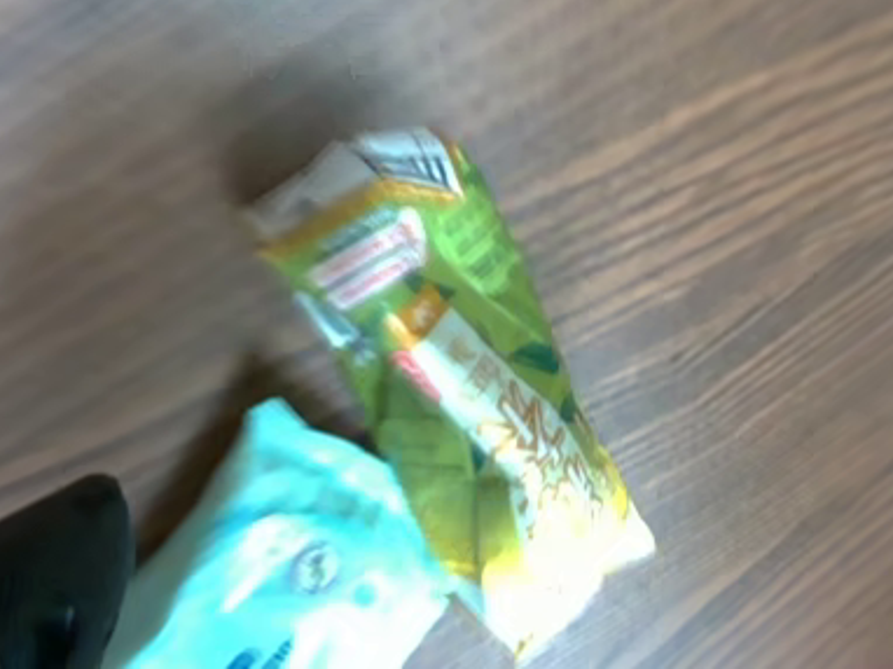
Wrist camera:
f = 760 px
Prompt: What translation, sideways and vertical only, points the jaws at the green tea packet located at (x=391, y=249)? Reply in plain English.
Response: Just 1.0 in to the left and 0.0 in up.

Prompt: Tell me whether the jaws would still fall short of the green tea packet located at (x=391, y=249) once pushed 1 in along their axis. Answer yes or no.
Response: yes

